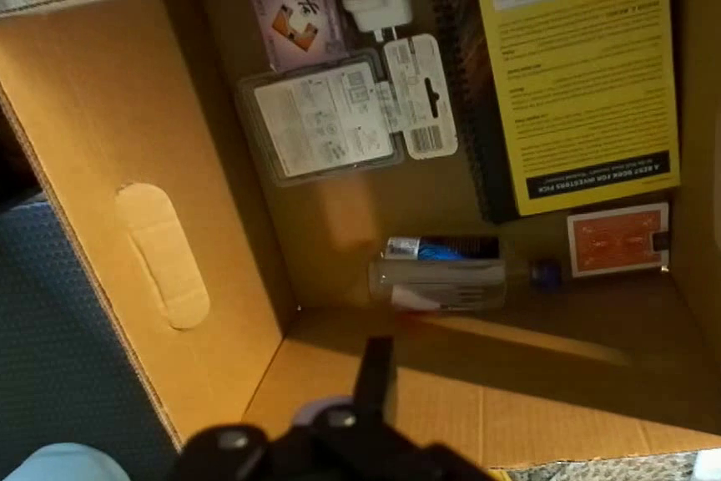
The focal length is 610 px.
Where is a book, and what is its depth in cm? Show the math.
Pixel: (557, 65)
Edge pixels: (458, 112), (674, 98)
Apparent span = sqrt((674 - 458)**2 + (112 - 98)**2) = 216 px
Physical span ~ 17.5 cm
Depth = focal length * physical span / apparent span = 610 * 17.5 / 216 = 49.4 cm
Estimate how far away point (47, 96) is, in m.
0.309
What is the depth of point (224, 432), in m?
0.107
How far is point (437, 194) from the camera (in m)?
0.575
